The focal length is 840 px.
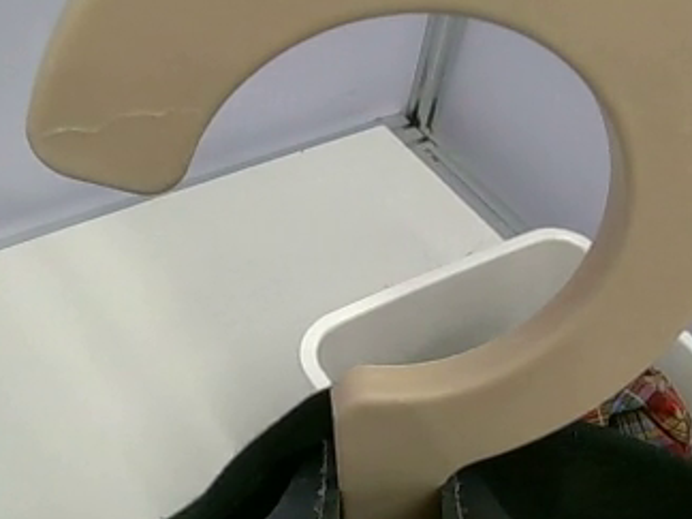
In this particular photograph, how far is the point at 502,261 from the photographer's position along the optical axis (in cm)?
65.2

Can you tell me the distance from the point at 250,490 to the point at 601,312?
0.065 metres

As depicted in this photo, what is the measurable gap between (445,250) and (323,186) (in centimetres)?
15.3

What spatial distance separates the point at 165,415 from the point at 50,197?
26.7 centimetres

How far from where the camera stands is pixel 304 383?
2.429ft

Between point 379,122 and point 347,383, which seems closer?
point 347,383

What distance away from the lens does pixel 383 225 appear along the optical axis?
90.2 cm

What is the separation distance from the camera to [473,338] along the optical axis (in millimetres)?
696

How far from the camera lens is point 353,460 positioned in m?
0.114

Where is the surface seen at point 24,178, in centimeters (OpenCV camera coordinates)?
(-29.4, -7.2, 80.2)

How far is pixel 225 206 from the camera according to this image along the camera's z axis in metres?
0.890

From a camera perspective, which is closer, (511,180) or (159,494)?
(159,494)

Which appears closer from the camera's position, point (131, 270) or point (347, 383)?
point (347, 383)

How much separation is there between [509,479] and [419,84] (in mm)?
954

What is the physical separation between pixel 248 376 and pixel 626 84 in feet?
2.216

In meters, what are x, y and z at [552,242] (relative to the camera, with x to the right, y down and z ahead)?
(0.167, -0.013, 0.668)

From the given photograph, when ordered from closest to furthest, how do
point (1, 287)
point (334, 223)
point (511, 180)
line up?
1. point (1, 287)
2. point (334, 223)
3. point (511, 180)

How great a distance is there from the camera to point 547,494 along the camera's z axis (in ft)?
0.442

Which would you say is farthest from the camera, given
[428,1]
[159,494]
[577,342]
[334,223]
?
[334,223]

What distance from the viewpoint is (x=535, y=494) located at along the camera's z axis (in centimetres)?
13.4

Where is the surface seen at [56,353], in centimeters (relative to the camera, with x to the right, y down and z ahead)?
(-24.8, 8.2, 73.1)

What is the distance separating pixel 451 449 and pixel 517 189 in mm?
899

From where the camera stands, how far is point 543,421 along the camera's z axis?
111 mm
